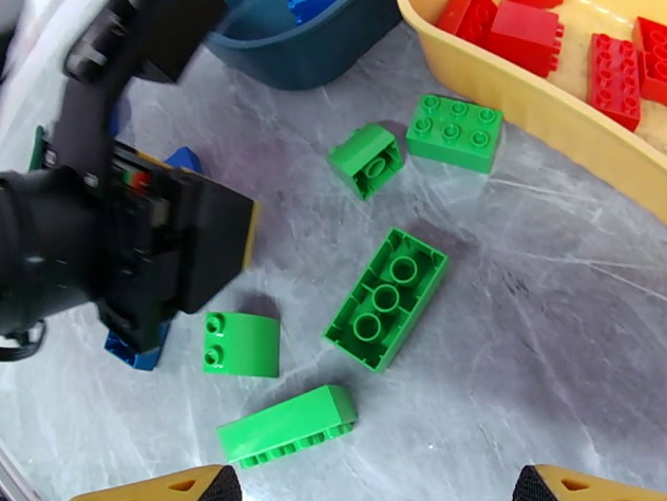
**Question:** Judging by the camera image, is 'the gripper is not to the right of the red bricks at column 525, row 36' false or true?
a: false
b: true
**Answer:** b

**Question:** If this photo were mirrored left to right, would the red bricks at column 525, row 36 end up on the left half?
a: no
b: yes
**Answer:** b

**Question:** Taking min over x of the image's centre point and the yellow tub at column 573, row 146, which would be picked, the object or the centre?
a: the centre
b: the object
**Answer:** a

